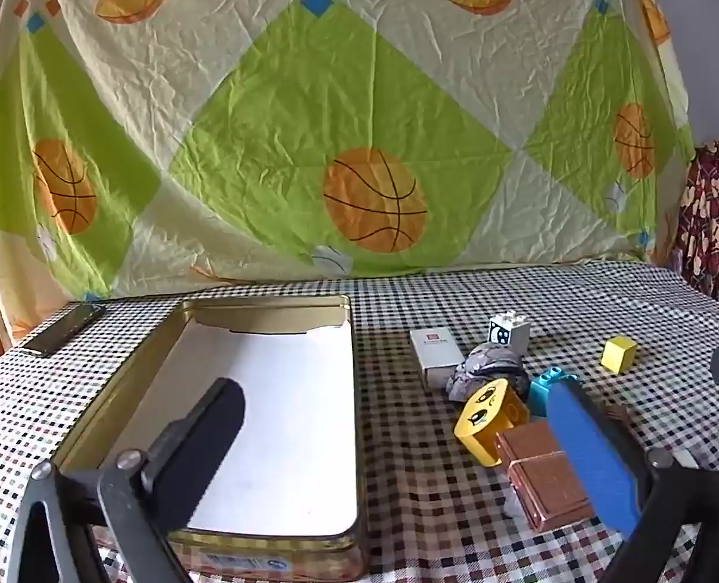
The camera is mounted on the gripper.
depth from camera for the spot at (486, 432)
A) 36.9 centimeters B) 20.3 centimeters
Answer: B)
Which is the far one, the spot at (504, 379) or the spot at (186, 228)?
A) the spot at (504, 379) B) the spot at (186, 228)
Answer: B)
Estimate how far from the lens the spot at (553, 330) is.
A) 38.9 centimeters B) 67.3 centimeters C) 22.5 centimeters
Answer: A)
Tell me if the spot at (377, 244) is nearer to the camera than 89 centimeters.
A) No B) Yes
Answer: B)
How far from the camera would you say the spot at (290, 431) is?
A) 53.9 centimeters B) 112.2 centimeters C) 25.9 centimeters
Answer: C)
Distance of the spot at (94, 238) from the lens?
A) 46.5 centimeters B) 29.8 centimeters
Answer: A)
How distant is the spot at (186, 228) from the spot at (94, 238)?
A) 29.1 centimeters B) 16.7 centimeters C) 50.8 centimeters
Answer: B)
